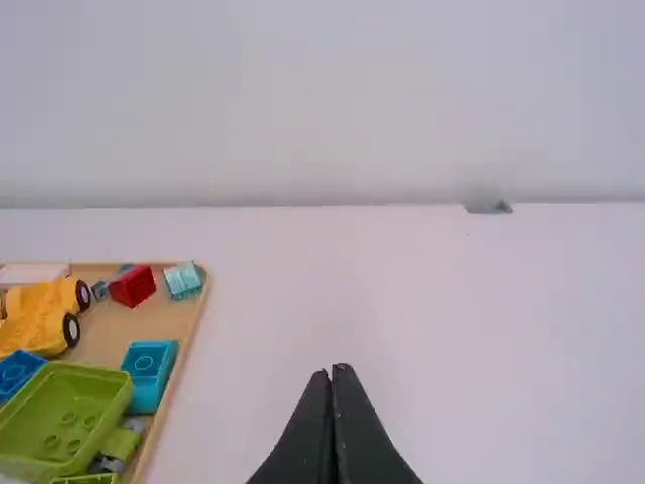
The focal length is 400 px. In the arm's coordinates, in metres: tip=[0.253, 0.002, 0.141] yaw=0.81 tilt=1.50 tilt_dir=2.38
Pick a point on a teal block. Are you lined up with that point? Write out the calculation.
Teal block: pixel (150, 372)
Where the gripper would land, going straight down: below the picture
Gap right in the picture ≈ -0.137 m
Gap up in the picture ≈ 0.142 m
Picture right, in the arm's axes = (cos(yaw), sin(yaw)) = (cos(0.81), sin(0.81)) = (0.689, 0.724)
Picture up, in the arm's axes = (-sin(yaw), cos(yaw)) = (-0.724, 0.689)
Move = gap right × picture right + gap up × picture up = -0.137 × (0.689, 0.724) + 0.142 × (-0.724, 0.689) = (-0.197, -0.001) m
Target = tip + move = (0.253, 0.002) + (-0.197, -0.001) = (0.056, 0.001) m
Length of the move = √((-0.197)² + (-0.001)²) = 0.197 m
Lined up (within 0.02 m)? 0.197 ≥ 0.02, so no
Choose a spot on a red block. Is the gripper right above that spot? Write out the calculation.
Red block: pixel (133, 287)
Where the gripper would land, going straight down: below the picture
Gap right in the picture ≈ -0.189 m
Gap up in the picture ≈ 0.239 m
Picture right, in the arm's axes = (cos(yaw), sin(yaw)) = (cos(0.81), sin(0.81)) = (0.689, 0.724)
Picture up, in the arm's axes = (-sin(yaw), cos(yaw)) = (-0.724, 0.689)
Move = gap right × picture right + gap up × picture up = -0.189 × (0.689, 0.724) + 0.239 × (-0.724, 0.689) = (-0.303, 0.028) m
Target = tip + move = (0.253, 0.002) + (-0.303, 0.028) = (-0.050, 0.030) m
Length of the move = √((-0.303)² + 0.028²) = 0.304 m
Lined up (within 0.02 m)? 0.304 ≥ 0.02, so no
